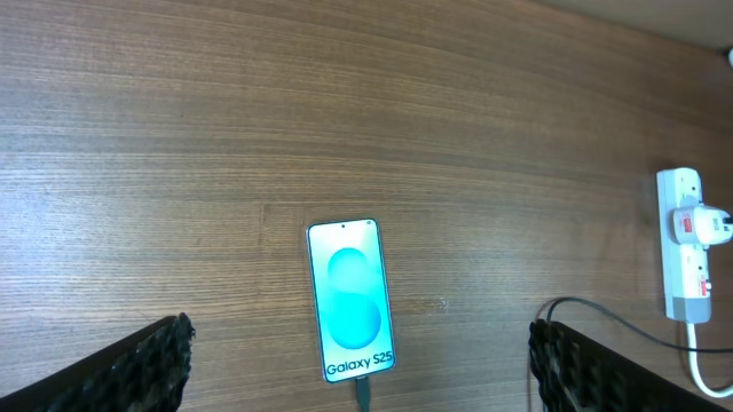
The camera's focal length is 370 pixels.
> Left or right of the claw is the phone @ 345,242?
left
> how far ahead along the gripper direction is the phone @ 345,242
approximately 0.228 meters
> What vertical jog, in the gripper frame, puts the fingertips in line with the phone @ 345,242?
down: 0.111 meters
